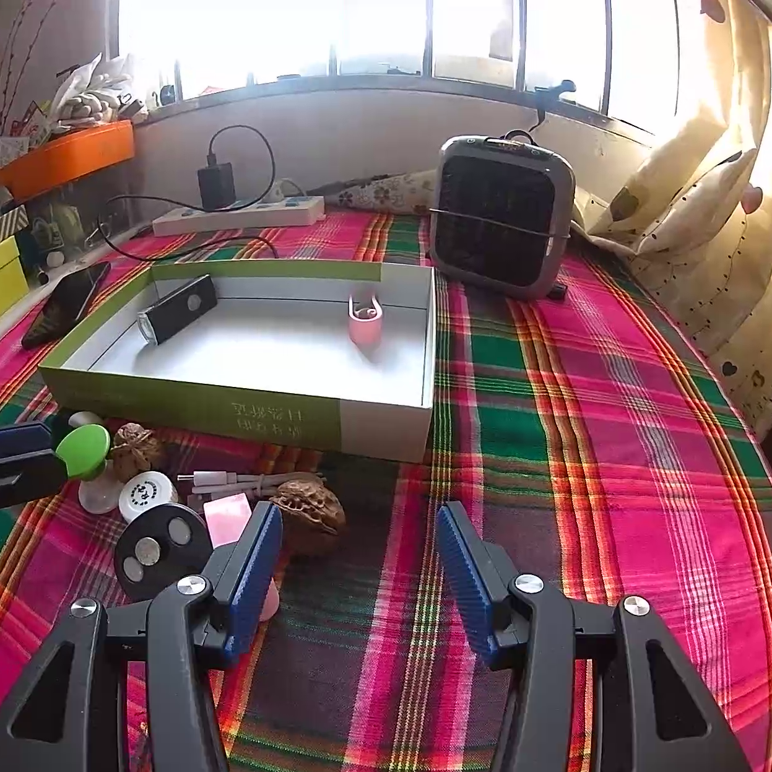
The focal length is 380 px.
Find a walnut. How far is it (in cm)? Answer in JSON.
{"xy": [312, 509], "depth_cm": 13.5}
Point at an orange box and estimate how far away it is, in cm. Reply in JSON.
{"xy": [78, 155], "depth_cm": 35.0}
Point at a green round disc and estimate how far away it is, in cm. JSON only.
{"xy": [85, 448], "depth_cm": 14.3}
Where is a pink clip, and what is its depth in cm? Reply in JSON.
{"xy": [363, 319], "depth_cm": 25.0}
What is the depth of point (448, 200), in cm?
27.1
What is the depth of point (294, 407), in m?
0.16
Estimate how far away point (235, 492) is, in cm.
15.5
